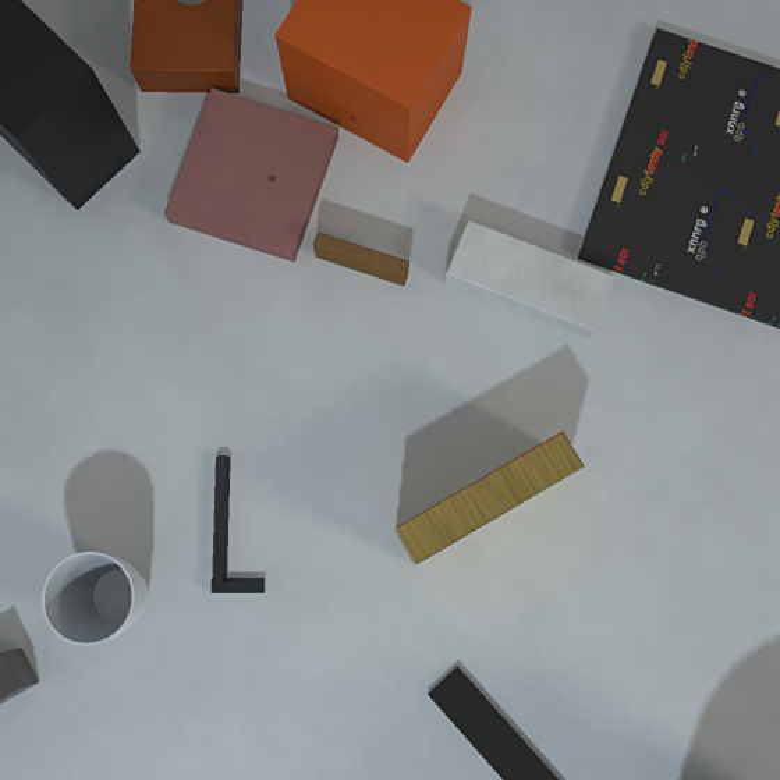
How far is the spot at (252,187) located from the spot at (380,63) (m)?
0.122 meters.
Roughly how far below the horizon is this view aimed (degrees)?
81 degrees.
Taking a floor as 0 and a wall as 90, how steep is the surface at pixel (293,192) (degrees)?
0 degrees.
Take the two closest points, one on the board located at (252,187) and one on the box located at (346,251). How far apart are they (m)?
0.012 meters.
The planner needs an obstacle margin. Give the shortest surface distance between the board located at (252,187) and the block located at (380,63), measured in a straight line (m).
0.007 meters.
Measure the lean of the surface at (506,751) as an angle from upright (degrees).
90 degrees.
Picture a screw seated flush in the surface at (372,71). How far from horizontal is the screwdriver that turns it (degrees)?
90 degrees.
